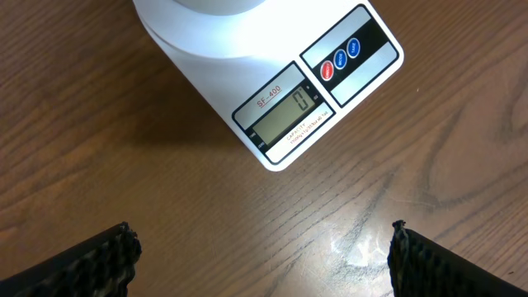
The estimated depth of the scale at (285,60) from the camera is 21.3 centimeters.
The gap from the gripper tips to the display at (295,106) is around 14.2 centimeters.
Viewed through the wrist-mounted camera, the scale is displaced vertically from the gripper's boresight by 4.1 centimeters up.
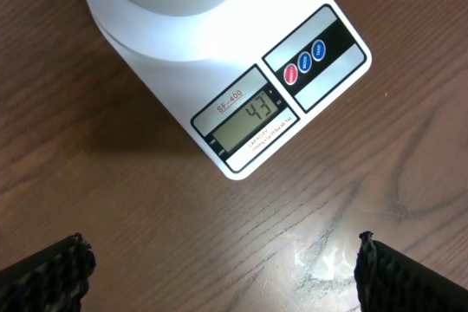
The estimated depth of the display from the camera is 21.7 centimeters.
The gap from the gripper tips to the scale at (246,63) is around 15.8 centimeters.
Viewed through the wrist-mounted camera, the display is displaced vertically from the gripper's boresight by 0.7 centimeters up.
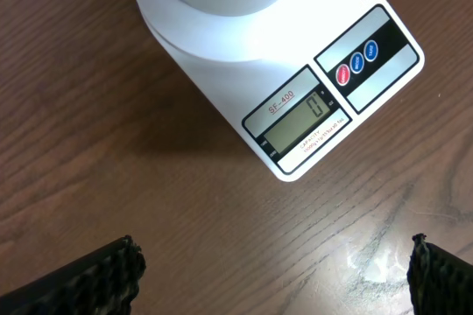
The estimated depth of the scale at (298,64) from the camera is 21.3 centimeters.
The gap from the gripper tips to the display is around 14.0 centimeters.
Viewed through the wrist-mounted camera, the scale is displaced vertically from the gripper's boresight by 4.1 centimeters up.
